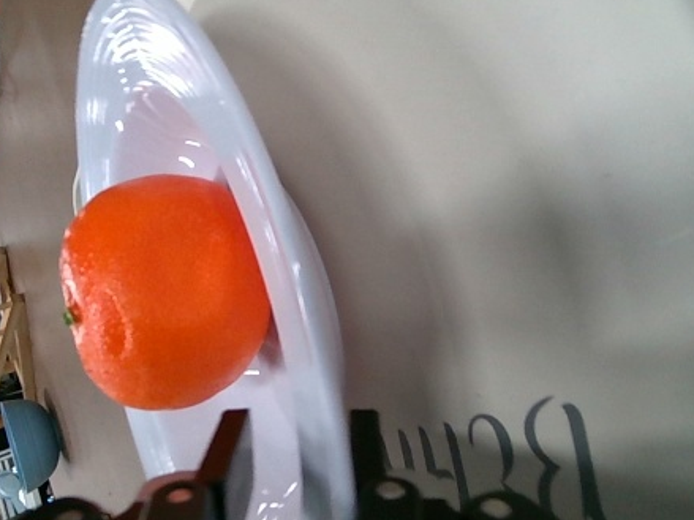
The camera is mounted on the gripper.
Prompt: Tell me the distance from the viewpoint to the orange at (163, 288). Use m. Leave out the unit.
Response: 0.164

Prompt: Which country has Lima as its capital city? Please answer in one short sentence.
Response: Lima is the capital city of Peru.

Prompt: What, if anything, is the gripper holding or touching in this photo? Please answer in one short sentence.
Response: The gripper appears to be gripping the rim of a white dish.

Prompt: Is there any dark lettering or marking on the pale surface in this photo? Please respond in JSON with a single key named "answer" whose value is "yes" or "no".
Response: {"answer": "yes"}

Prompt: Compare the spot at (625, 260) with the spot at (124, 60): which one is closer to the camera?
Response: spot at (625, 260)

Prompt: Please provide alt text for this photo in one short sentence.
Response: A robot gripper is positioned at a white dish containing an orange citrus fruit.

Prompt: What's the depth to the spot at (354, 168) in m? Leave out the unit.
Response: 0.163

